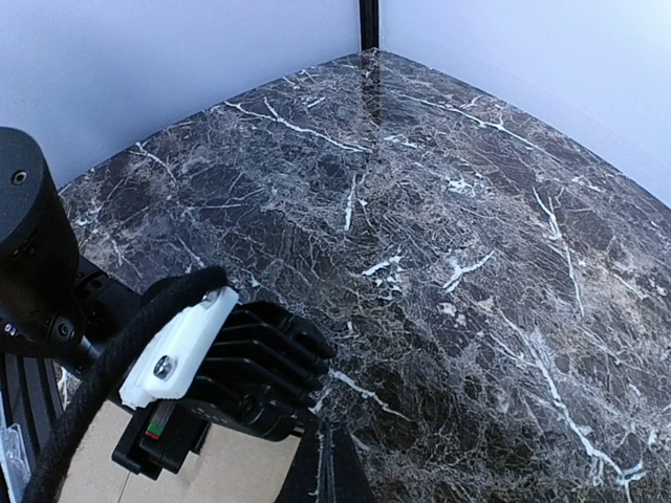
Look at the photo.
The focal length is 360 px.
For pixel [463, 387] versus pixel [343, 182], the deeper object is pixel [343, 182].
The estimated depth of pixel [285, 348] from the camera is 8.9 centimeters.
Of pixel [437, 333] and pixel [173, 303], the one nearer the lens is pixel [173, 303].
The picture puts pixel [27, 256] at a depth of 8.9 centimeters.
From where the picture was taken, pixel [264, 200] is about 38.3 centimeters away.
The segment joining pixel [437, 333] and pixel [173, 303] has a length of 23.5 centimeters.
